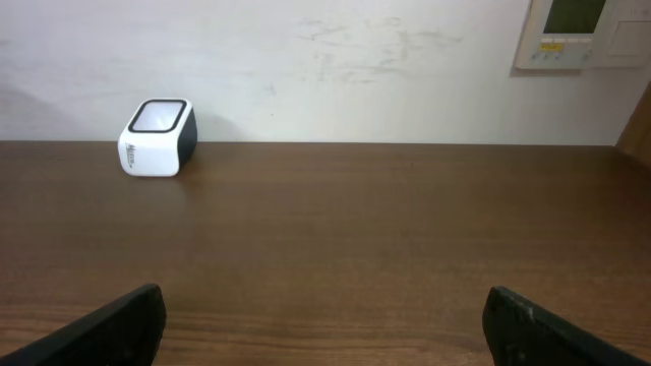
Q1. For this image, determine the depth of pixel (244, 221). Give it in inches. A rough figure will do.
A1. Around 16 in.

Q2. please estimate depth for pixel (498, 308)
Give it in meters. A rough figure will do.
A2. I'd estimate 0.09 m.

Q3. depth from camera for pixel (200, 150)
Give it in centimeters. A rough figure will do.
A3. 60 cm from the camera.

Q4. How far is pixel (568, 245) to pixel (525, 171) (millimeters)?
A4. Looks like 195 mm.

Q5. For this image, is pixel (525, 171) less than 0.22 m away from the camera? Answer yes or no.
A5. No

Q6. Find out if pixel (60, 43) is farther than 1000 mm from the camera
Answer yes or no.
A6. No

